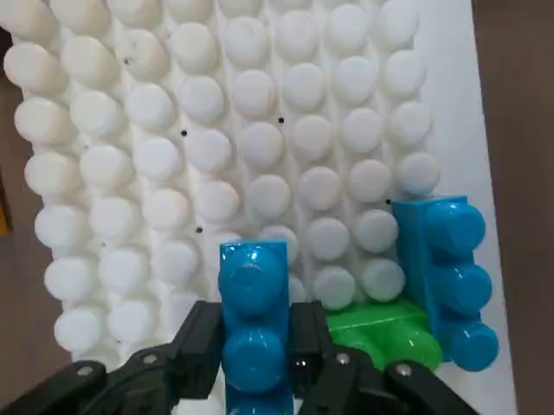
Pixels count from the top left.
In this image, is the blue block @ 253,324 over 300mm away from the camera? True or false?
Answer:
false
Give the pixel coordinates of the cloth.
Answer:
I can't spot any cloth.
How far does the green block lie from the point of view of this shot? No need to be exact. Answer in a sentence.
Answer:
The camera is 187mm from the green block.
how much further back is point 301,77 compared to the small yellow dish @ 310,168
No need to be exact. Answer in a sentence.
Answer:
I can't answer that: there isn't a small yellow dish in the photo.
